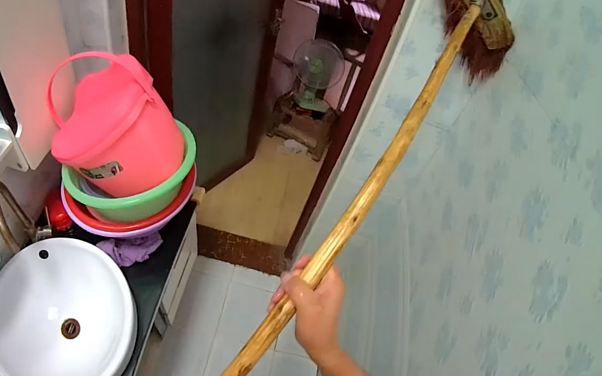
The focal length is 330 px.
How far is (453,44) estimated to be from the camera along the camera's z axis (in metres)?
0.494

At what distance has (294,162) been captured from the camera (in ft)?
6.870

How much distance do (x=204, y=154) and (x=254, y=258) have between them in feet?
2.227

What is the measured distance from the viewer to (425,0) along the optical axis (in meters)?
0.644

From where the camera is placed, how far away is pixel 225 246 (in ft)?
5.666

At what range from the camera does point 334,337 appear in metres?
0.376

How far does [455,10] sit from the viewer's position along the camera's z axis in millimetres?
591

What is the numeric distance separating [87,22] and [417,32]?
89.5cm

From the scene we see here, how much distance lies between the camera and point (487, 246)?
0.605 m

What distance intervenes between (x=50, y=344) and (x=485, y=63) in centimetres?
136.1

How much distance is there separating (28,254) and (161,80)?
29.95 inches

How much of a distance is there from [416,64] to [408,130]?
0.423 m

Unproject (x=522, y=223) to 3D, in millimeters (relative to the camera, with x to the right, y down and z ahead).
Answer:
(427, 54, 518)

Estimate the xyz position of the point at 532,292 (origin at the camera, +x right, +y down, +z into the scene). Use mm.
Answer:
(405, 162, 434)

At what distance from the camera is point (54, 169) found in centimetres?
73.9

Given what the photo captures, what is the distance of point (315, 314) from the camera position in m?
0.358

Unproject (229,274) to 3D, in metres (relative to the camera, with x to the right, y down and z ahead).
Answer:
(-0.386, 0.465, 1.696)
